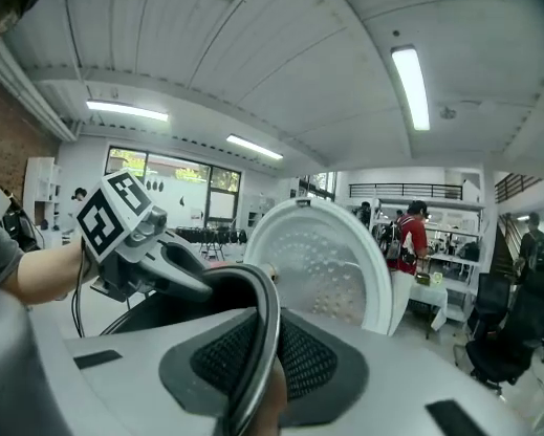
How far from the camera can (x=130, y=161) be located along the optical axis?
2843 millimetres

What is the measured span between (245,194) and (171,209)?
2.011 metres

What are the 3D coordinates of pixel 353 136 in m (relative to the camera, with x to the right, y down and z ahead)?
(1.454, -1.471, 2.513)

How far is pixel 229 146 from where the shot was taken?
3.649 meters

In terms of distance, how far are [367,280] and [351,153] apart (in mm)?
3754

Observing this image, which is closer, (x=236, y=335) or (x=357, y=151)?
(x=236, y=335)

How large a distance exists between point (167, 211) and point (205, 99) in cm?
279.1

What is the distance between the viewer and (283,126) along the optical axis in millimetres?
2627

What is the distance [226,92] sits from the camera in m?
1.842

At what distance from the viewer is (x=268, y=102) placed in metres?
2.025

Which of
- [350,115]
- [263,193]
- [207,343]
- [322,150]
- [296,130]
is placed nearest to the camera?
[207,343]

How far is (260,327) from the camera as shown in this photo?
0.091m

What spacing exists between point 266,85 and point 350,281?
2.325m

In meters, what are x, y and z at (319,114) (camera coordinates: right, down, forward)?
(0.711, -1.572, 2.142)

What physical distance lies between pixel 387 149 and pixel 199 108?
3.325 m

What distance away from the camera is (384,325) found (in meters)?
0.121

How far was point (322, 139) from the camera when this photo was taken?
2881 mm

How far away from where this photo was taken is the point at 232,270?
14.0 centimetres

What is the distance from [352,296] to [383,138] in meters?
3.188

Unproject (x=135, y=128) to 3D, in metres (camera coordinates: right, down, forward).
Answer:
(-2.882, -1.979, 2.524)

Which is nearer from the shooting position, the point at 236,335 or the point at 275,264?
the point at 236,335

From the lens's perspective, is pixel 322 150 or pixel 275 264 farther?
pixel 322 150

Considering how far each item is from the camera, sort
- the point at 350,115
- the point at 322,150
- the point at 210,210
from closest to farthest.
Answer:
the point at 350,115, the point at 322,150, the point at 210,210
